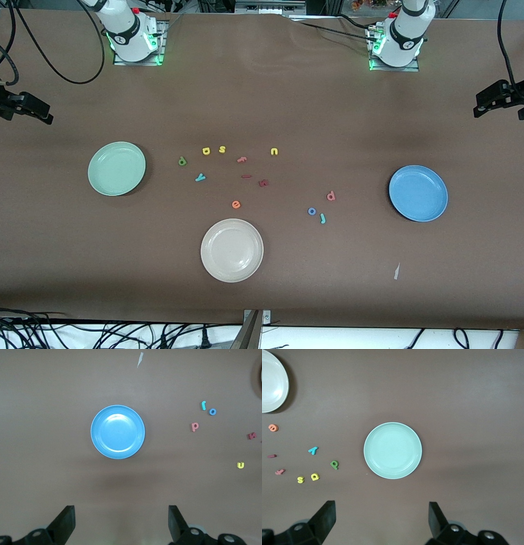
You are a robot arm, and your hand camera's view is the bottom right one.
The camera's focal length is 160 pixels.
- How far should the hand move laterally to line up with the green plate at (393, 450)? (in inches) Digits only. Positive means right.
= +0.5
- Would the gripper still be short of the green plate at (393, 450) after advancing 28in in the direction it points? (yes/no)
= No
